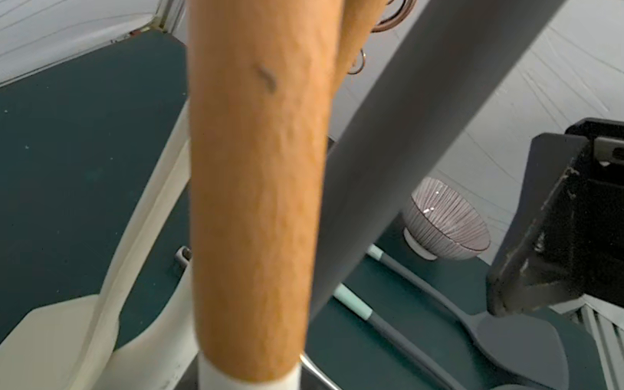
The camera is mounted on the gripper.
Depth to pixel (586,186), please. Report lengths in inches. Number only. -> 8.9
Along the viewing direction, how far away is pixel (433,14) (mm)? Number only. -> 92
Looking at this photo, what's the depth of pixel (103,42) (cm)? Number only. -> 63.1
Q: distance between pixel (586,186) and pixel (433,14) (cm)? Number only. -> 16.3
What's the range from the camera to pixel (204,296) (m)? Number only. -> 0.064
